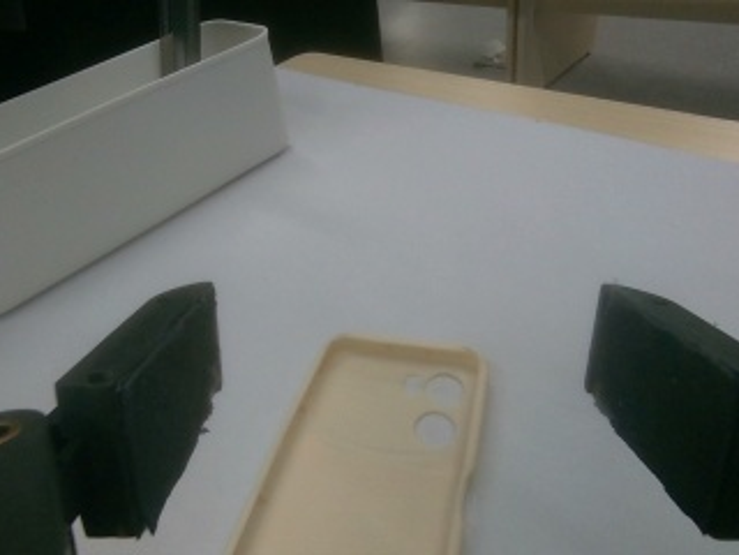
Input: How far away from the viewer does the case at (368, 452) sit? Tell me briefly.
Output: In this image, the depth of the case at (368, 452) is roughly 21.5 centimeters.
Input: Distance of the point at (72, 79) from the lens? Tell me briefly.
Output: The range from the camera to the point at (72, 79) is 36.8 centimeters.
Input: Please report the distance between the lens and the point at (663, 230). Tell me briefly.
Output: The point at (663, 230) lies at roughly 28.8 centimeters from the camera.
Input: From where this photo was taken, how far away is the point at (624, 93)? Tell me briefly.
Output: Relative to the camera, the point at (624, 93) sits at a depth of 182.1 centimeters.
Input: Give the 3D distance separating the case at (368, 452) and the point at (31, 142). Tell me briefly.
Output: The 3D distance between the case at (368, 452) and the point at (31, 142) comes to 26.0 centimeters.
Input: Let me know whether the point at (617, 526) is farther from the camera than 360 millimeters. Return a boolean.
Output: false
